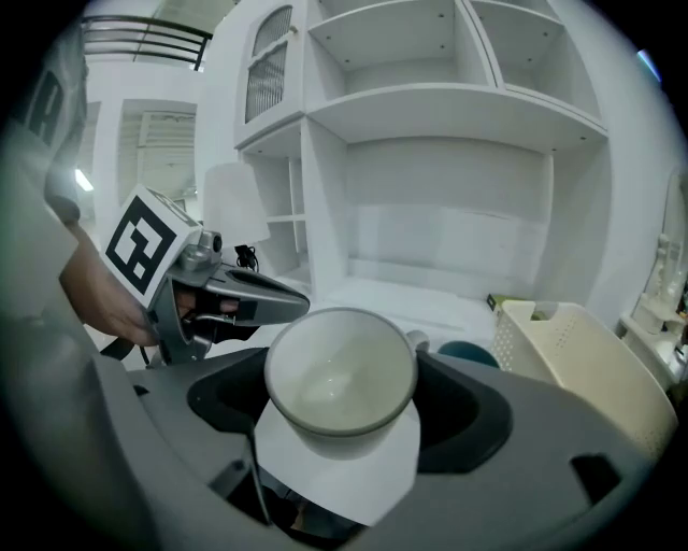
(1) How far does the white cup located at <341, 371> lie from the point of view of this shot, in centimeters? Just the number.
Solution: 7.5
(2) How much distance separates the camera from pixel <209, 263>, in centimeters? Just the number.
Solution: 12.5
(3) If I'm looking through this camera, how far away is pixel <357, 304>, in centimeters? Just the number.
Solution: 46.7
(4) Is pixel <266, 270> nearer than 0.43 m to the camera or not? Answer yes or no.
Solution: no
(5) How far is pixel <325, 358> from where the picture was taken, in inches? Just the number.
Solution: 3.1
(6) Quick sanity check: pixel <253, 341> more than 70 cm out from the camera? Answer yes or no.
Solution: no
